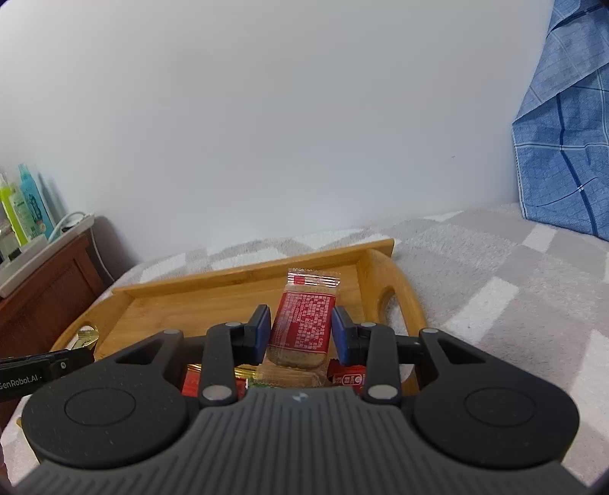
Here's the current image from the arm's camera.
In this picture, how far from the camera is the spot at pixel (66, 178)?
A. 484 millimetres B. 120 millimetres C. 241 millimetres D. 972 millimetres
A
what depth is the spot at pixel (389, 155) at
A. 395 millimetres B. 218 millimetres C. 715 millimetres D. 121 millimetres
A
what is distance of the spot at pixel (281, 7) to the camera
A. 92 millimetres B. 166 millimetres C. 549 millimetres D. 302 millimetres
D
